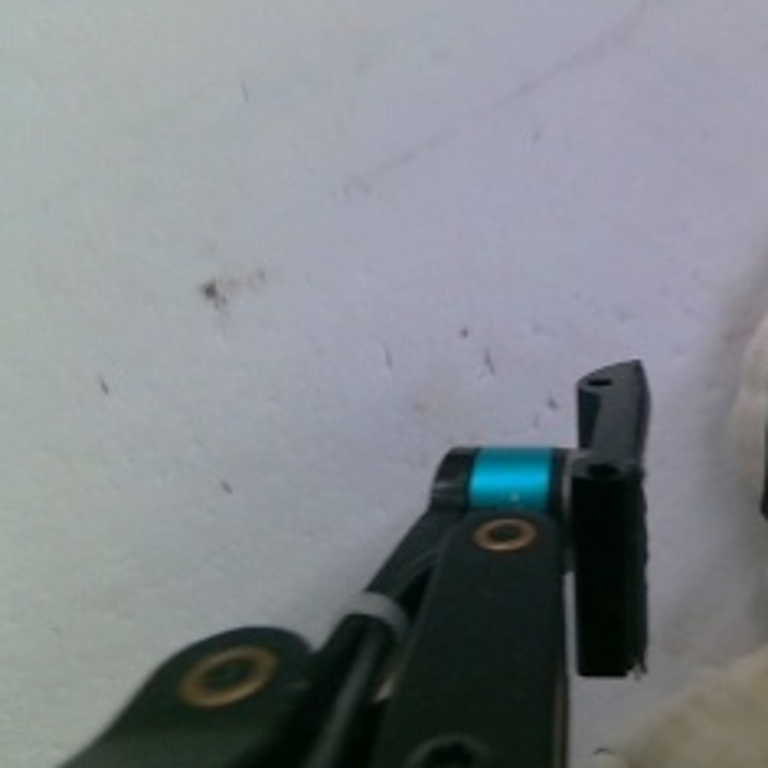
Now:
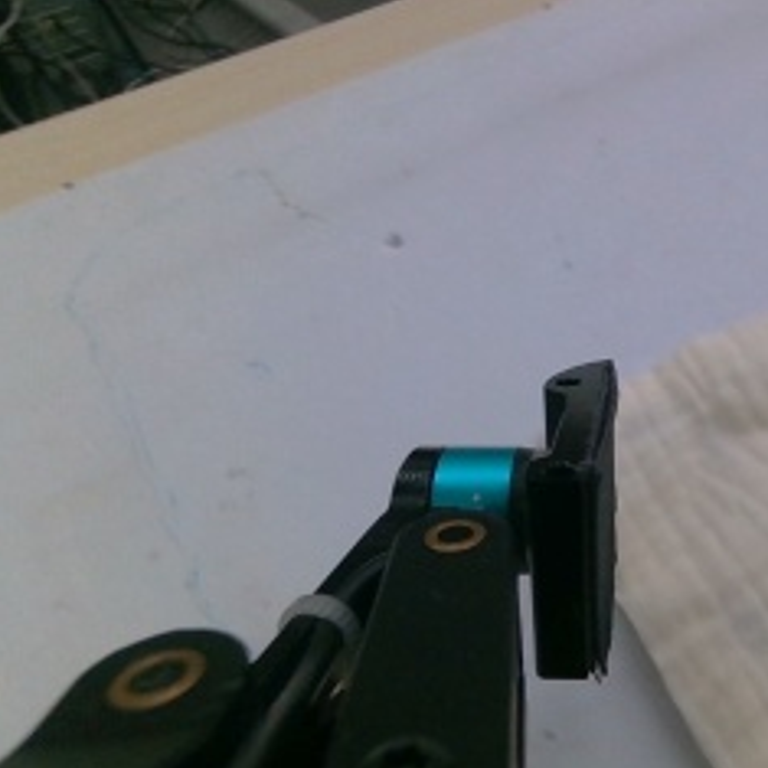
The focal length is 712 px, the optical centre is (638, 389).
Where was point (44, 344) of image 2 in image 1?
out of view
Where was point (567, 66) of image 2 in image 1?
out of view
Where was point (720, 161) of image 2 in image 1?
out of view
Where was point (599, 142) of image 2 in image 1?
out of view
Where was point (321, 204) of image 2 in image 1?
out of view
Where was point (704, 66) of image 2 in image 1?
out of view
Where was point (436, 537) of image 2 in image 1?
on the gripper
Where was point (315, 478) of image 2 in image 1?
out of view
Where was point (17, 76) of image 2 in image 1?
out of view
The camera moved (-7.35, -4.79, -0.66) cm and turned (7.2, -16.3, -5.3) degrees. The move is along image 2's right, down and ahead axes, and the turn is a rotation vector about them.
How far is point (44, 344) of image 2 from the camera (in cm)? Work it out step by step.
Same point in image 1: out of view, so can't triangulate
Depth by eye ≈ 21.0 cm
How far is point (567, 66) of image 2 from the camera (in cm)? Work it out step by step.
Same point in image 1: out of view, so can't triangulate
Depth by eye ≈ 28.9 cm
